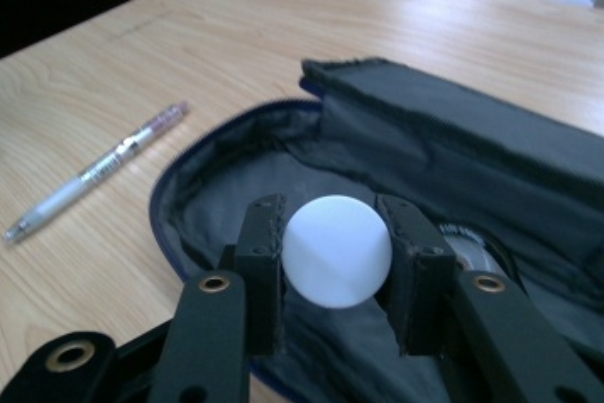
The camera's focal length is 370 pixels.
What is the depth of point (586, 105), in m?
0.243
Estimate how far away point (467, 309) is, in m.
0.064
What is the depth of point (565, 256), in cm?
15.8
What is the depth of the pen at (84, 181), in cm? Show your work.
True span: about 14.5 cm
Edge pixels: (8, 239), (187, 104)
Span in pixels = sqrt((187 - 8)^2 + (239 - 104)^2) = 224 px
Distance = focal length * true span / span in pixels = 370 * 14.5 / 224 = 24.0 cm
